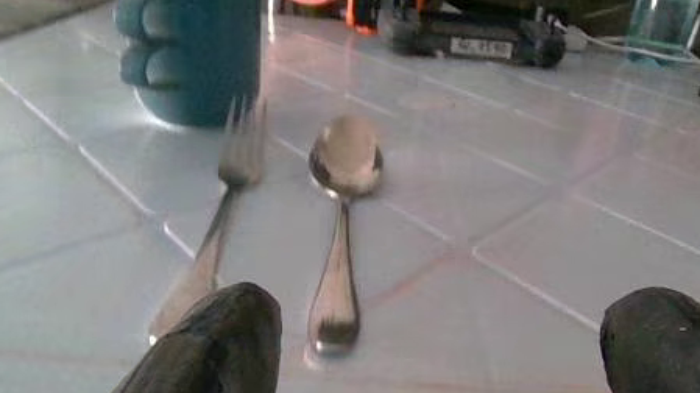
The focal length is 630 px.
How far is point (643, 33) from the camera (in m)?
0.706
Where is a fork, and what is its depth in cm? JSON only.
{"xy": [242, 155], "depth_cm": 32.2}
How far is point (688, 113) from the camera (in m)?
0.532
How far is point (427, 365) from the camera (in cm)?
18.8
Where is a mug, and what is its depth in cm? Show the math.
Position in the image: (186, 10)
Edge pixels: (131, 40), (259, 40)
Apparent size = 259 - 131 = 128 px
Real size ≈ 6.9 cm
Depth = focal length × real size / apparent size = 630 × 6.9 / 128 = 34.0 cm
